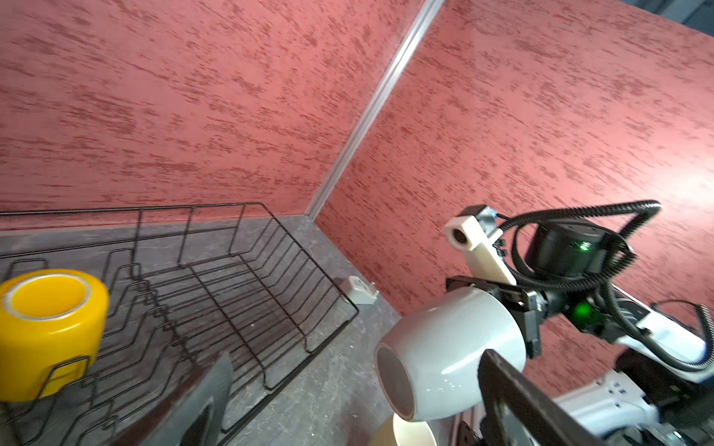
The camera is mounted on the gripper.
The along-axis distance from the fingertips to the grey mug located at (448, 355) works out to 2 in.
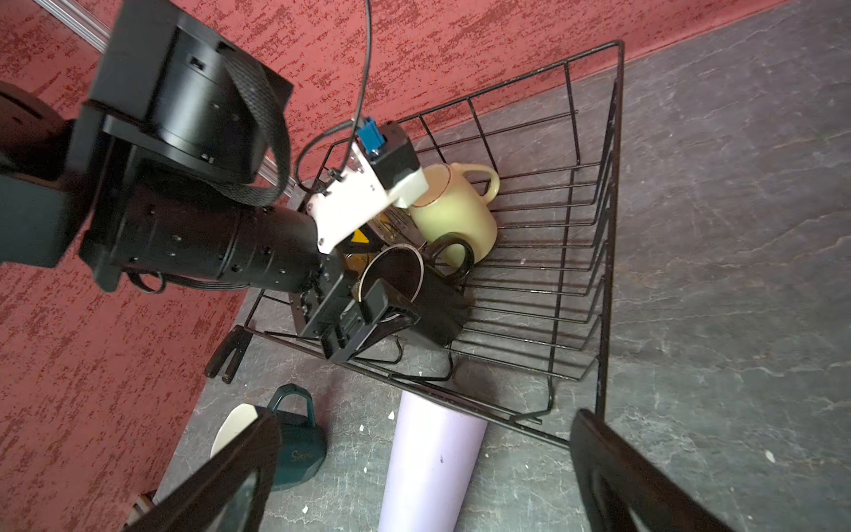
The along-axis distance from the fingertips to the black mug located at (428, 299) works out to 7 in.
